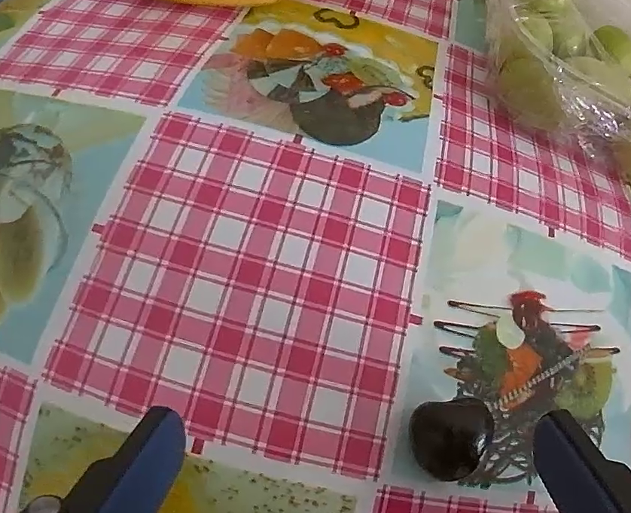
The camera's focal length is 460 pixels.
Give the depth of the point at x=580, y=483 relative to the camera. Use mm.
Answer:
~70 millimetres
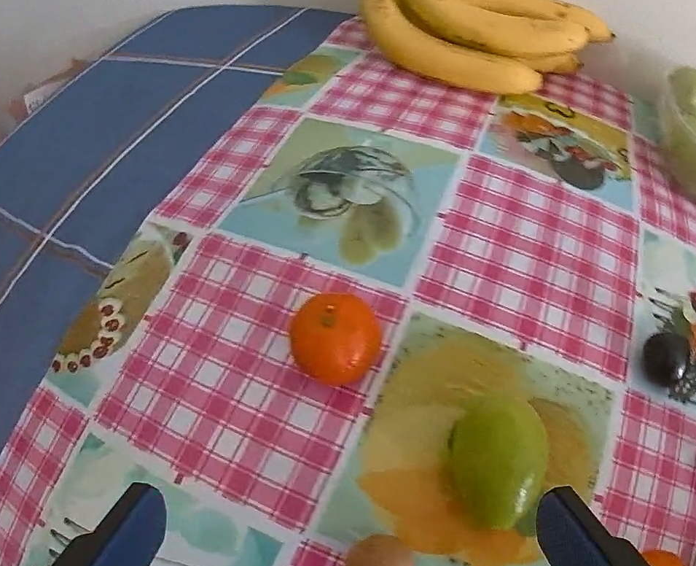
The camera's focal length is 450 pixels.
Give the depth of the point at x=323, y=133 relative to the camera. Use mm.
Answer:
~304 millimetres
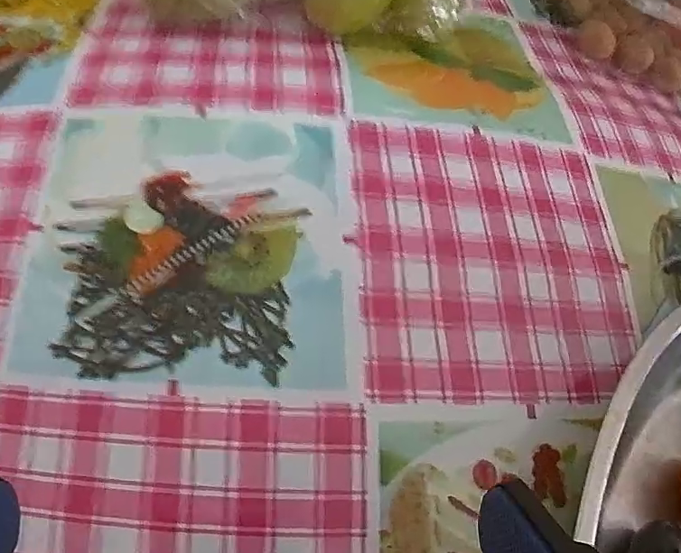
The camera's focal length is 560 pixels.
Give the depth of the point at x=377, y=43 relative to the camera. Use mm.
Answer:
~272 millimetres
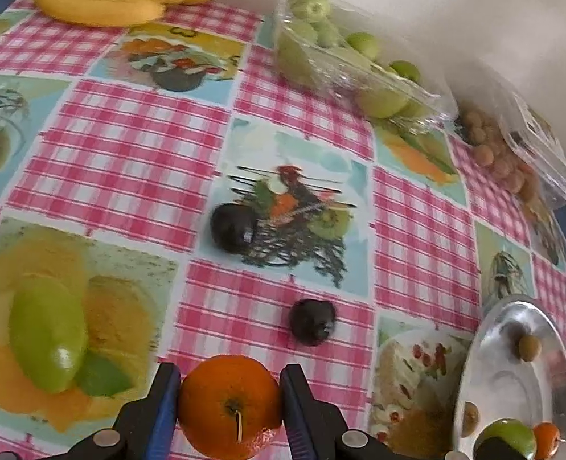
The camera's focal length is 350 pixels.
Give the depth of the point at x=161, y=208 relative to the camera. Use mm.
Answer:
~203 millimetres
